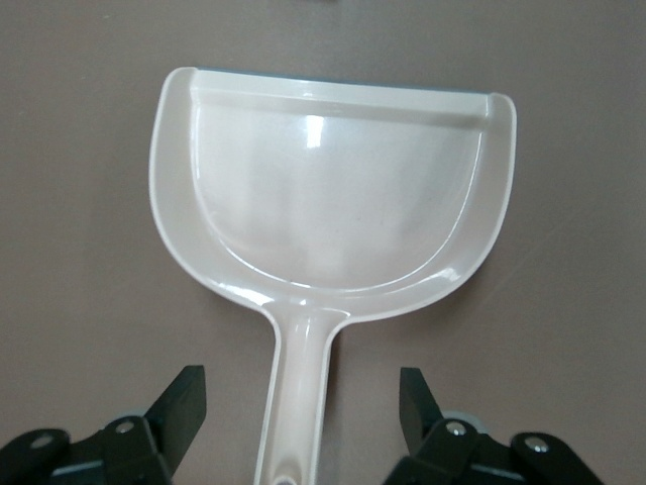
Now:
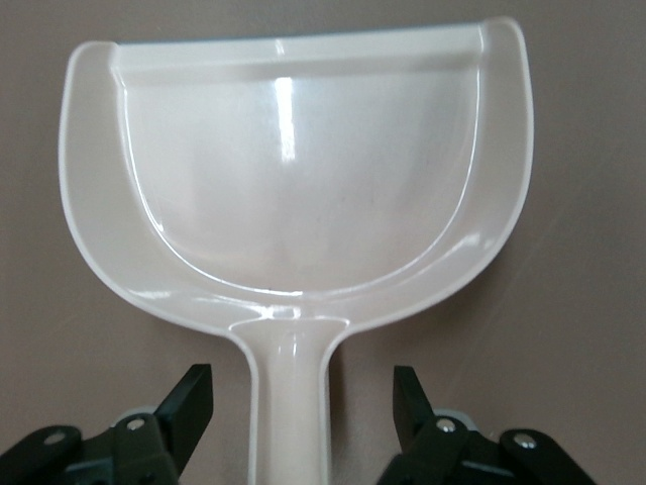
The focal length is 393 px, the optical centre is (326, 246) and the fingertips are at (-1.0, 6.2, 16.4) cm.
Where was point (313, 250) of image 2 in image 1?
[330, 254]
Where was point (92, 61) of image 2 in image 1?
[180, 82]
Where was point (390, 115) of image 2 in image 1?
[405, 157]
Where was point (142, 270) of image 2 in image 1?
[199, 251]
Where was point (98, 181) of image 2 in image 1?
[171, 177]
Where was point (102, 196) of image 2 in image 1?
[173, 190]
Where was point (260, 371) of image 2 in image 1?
[282, 340]
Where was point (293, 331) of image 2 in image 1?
[308, 315]
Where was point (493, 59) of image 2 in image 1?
[493, 125]
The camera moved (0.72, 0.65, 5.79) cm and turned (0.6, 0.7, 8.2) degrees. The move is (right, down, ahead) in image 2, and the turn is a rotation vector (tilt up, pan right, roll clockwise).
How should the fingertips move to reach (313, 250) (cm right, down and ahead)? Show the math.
Match in image 1: (330, 254)
Lens distortion: small, but the parallax is too slight for a reliable depth
Depth by eye ≈ 21.6 cm
Right of the camera = (x - centre x) · depth / focal length = (313 - 326) · 21.6 / 393 = -0.7 cm
Down from the camera = (y - centre y) · depth / focal length = (250 - 246) · 21.6 / 393 = 0.2 cm
Offset = (right, down, depth) - fingertips = (-0.7, 0.2, 21.6) - (-1.0, 6.2, 16.4) = (0.3, -6.0, 5.2) cm
Between the fingers? no
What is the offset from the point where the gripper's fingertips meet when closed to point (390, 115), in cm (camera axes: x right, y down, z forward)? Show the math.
Match in image 1: (405, 157)
Lens distortion: small
With the camera's turn undone = (405, 157) rotated by (-0.6, -0.7, -8.2) degrees = (387, 152)
Parallax in y = 152 - 115 = 37 px
Pixels from centre = 152 - 246 = -94 px
Depth = (focal length · move down - pixels from centre · move ahead) / parallax = (393 · 0.65 - (-94) · 5.79) / 37 = (255.45 - (-544.26)) / 37 = 799.71 / 37 = 21.6 cm
Right of the camera = (x - centre x) · depth / focal length = (390 - 326) · 21.6 / 393 = 3.5 cm
Down from the camera = (y - centre y) · depth / focal length = (115 - 246) · 21.6 / 393 = -7.2 cm
Offset = (right, down, depth) - fingertips = (3.5, -7.2, 21.6) - (-1.0, 6.2, 16.4) = (4.5, -13.4, 5.2) cm
Between the fingers? no
